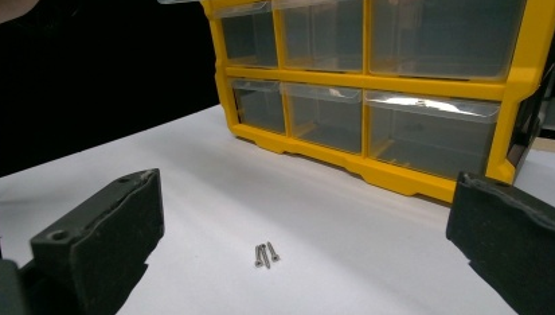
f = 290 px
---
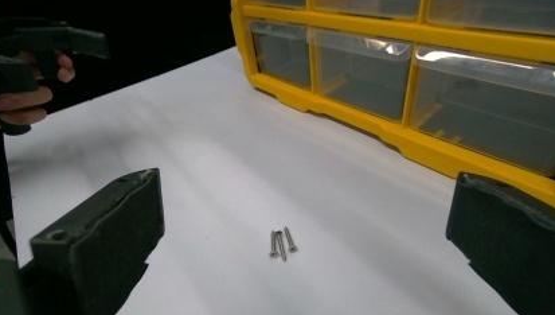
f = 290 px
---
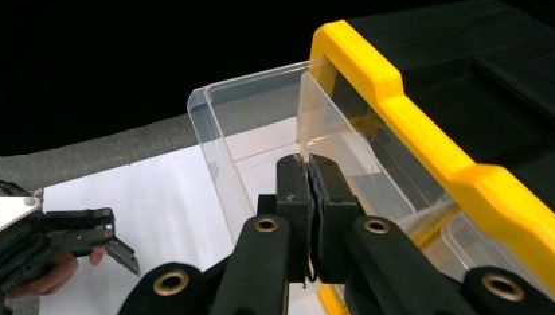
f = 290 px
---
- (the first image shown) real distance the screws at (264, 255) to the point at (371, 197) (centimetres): 13.1
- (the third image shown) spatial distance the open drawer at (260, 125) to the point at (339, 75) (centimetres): 6.7
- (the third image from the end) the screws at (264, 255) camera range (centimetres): 25.7
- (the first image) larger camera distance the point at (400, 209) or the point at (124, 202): point at (400, 209)
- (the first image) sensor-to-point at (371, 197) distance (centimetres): 31.0
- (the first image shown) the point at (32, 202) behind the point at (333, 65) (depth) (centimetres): 7.2
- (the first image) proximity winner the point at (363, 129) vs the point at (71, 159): point at (363, 129)
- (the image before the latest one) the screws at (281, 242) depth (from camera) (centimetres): 22.9
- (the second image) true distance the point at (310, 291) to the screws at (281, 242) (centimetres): 4.5
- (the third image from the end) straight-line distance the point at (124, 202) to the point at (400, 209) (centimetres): 26.9
